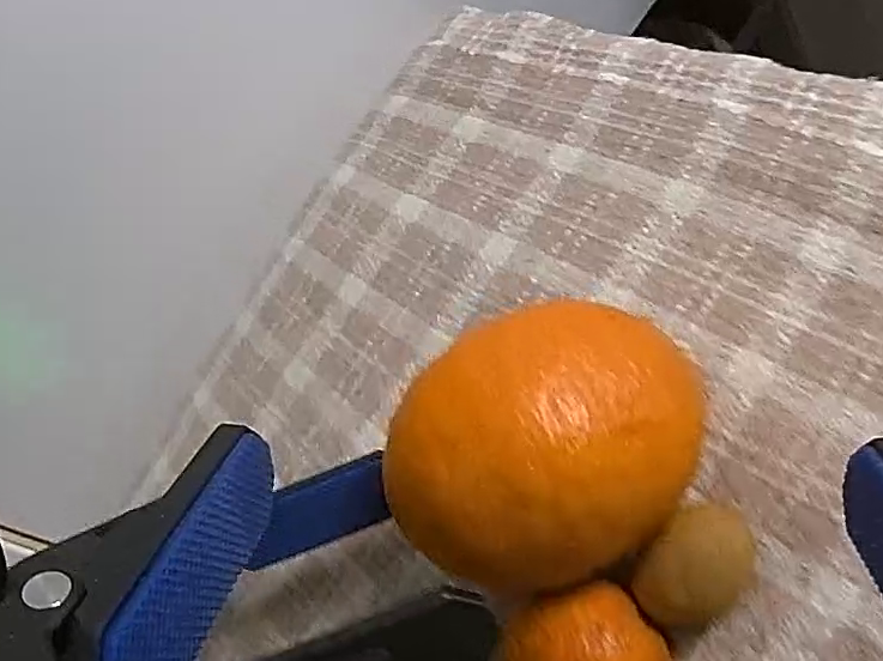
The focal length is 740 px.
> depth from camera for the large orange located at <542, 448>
13.3 cm
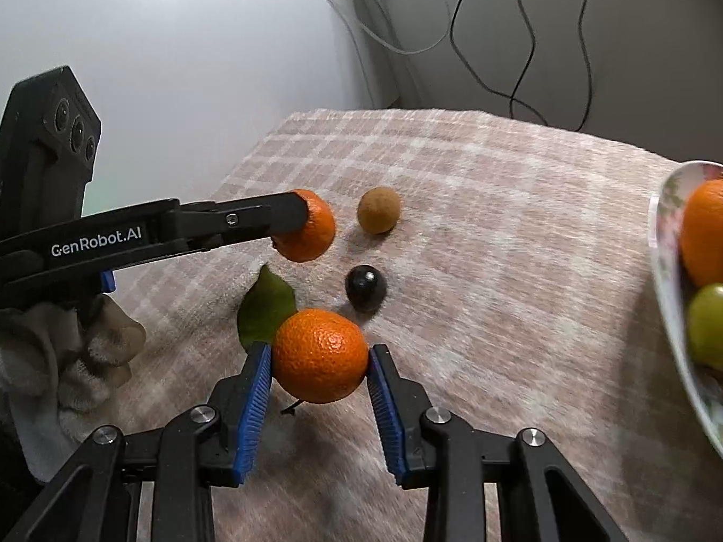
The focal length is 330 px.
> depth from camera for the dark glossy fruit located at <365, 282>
16.6 cm
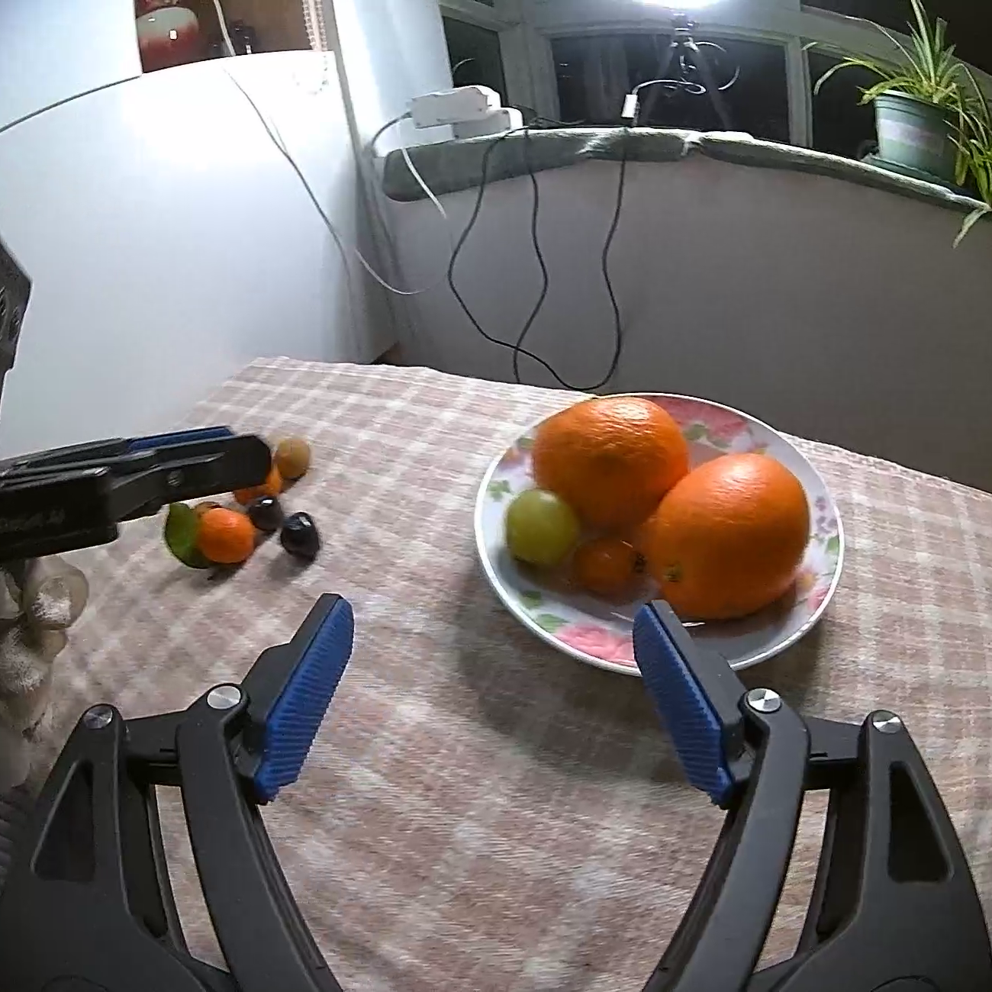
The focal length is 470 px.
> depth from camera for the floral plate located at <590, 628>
17.4 cm
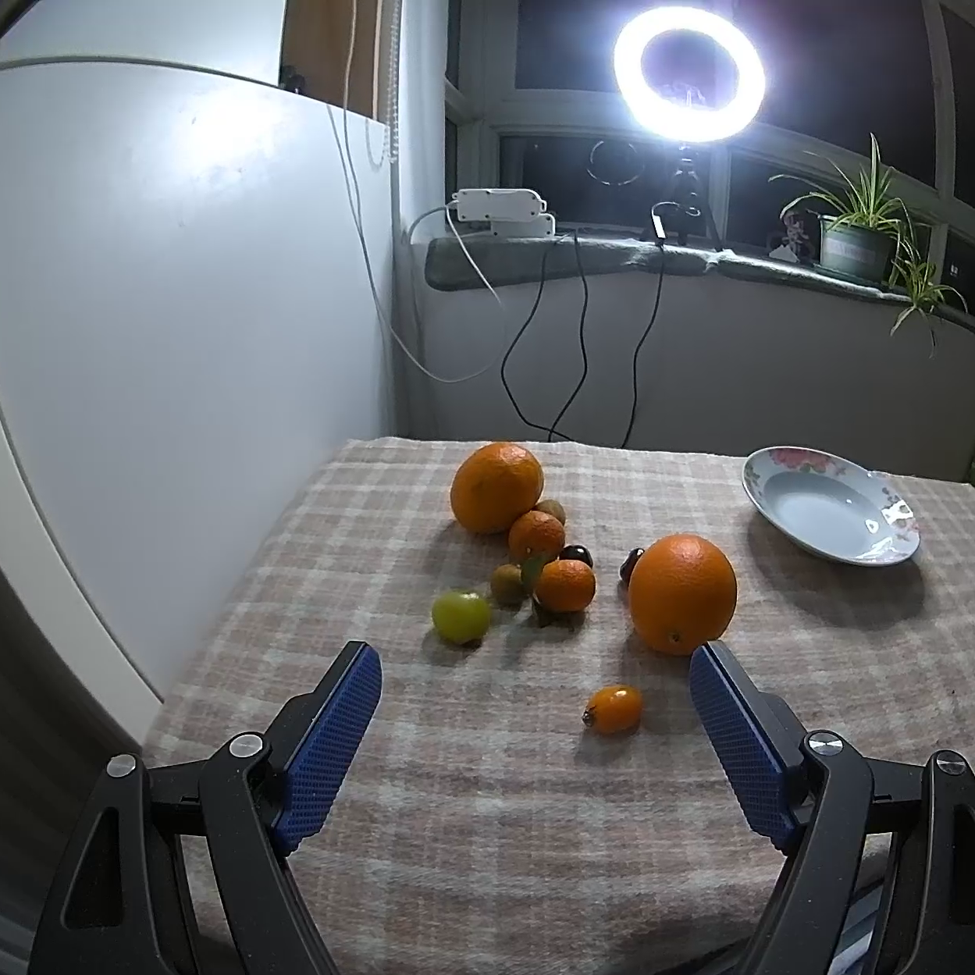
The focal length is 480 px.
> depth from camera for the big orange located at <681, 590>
24.5 cm
